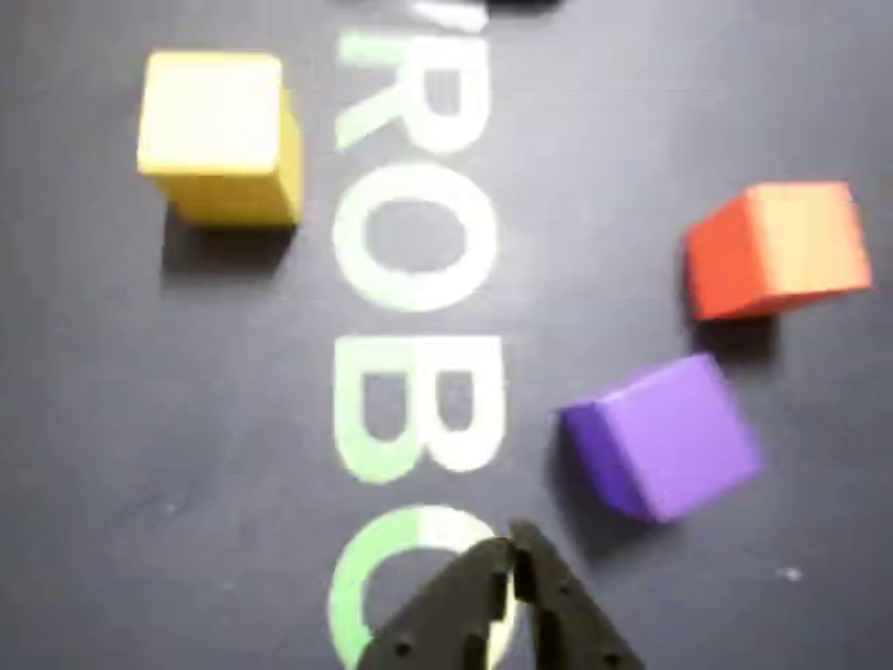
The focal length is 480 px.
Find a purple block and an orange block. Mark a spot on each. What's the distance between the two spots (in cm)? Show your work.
Purple block: at (667, 434), depth ≈ 9.6 cm
Orange block: at (776, 249), depth ≈ 10.5 cm
Difference in the image plane ≈ 4.7 cm
Depth difference = 10.5 - 9.6 = 0.9 cm
Total distance = √(difference in the image plane² + depth difference²) = √(4.7² + 0.9²) = 4.8 cm
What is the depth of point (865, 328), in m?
0.14
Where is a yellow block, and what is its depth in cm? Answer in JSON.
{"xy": [215, 136], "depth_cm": 8.6}
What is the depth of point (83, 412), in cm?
9.7
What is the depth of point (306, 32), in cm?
11.6
